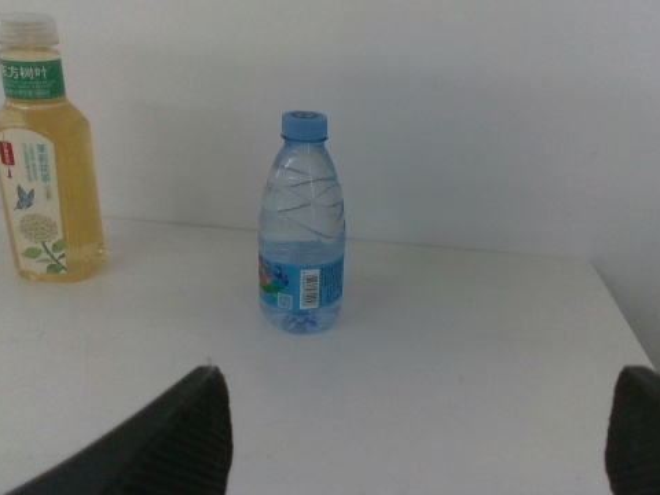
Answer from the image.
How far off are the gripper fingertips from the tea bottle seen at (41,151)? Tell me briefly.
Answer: From the fingertips, the distance to the tea bottle seen at (41,151) comes to 17.5 in.
